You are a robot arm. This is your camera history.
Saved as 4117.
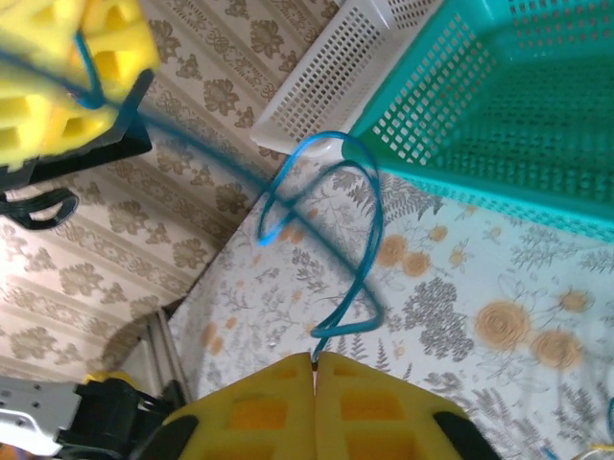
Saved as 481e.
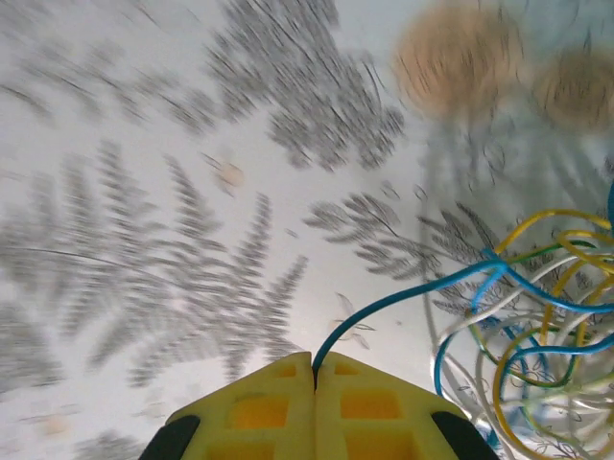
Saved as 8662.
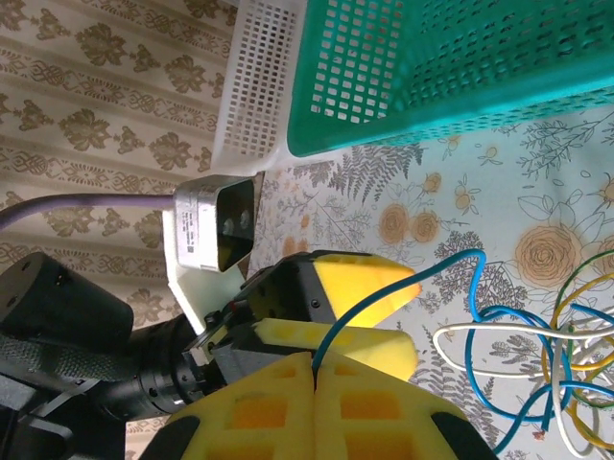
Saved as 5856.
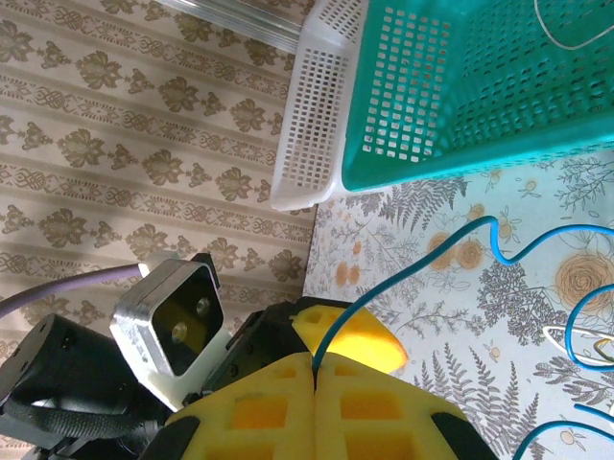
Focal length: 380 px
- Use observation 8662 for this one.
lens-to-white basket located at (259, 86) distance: 608mm
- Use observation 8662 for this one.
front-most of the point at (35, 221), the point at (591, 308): the point at (591, 308)
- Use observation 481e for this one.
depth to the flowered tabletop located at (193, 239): 152mm
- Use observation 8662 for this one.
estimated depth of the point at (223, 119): 587mm
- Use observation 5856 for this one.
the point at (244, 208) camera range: 748mm
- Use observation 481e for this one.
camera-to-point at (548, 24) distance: 122mm
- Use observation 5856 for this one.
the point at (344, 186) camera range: 383mm
